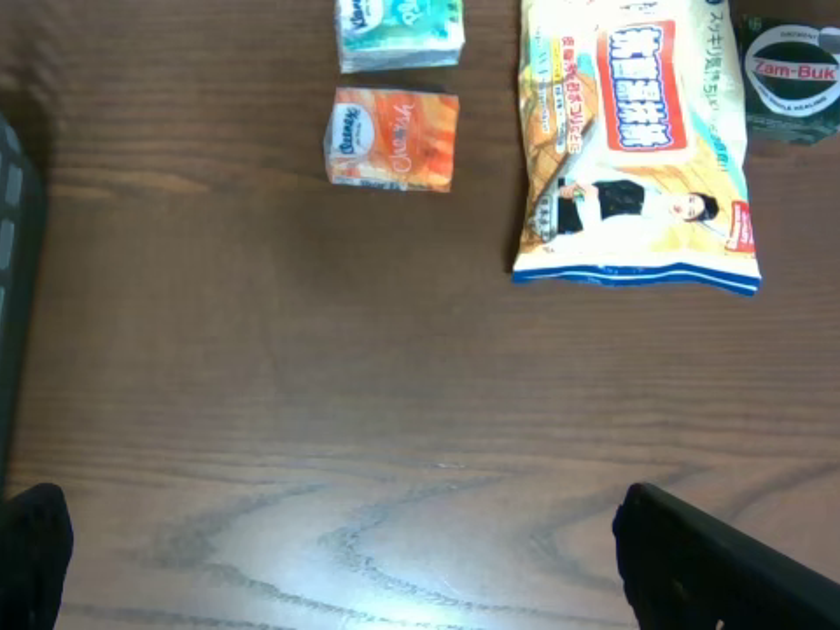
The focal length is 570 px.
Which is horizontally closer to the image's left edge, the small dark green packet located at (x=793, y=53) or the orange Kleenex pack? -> the orange Kleenex pack
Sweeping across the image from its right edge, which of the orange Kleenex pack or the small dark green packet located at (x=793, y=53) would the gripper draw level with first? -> the small dark green packet
